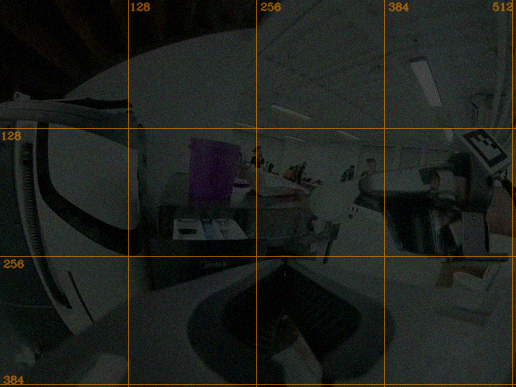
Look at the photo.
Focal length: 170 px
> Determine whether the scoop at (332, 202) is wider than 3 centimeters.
yes
